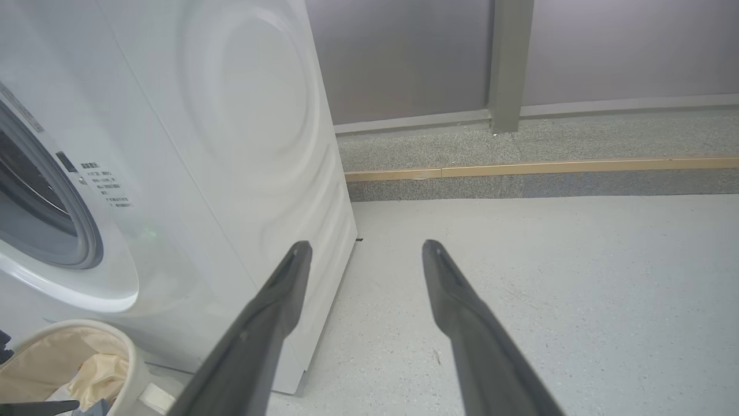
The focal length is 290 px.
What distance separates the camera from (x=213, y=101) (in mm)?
306

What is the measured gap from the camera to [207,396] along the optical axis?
0.060m

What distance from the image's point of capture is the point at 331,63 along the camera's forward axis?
1079 millimetres

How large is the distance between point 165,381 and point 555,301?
2.339 feet

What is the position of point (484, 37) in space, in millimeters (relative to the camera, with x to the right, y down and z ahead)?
(404, -585, 957)

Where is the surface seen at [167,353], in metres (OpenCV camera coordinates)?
(-0.349, 0.255, 0.484)

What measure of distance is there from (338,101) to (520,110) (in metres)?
0.679

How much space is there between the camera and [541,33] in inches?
34.27

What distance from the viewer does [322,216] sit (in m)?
0.576

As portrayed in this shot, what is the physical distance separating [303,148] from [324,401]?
1.463 ft

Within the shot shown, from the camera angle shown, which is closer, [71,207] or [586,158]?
[71,207]

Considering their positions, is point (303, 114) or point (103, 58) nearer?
point (103, 58)

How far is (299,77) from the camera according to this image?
483 millimetres

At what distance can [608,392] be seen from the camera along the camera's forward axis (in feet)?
1.402

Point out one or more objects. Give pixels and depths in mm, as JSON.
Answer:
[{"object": "washing machine", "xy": [231, 144], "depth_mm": 333}]

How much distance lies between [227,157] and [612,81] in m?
1.192

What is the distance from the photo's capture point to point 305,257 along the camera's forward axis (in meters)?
0.104
